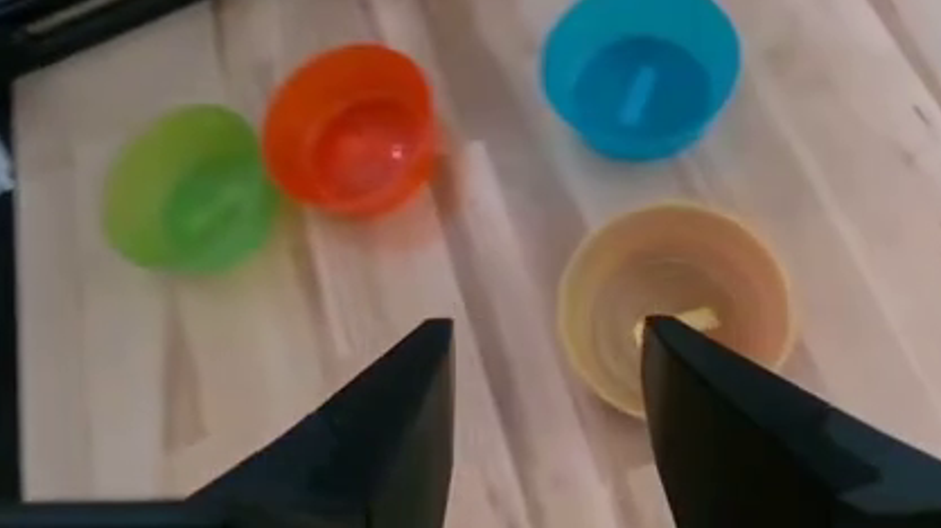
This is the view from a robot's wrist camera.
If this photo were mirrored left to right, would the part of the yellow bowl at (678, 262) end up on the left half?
Yes
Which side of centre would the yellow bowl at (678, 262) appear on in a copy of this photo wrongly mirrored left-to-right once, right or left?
Left
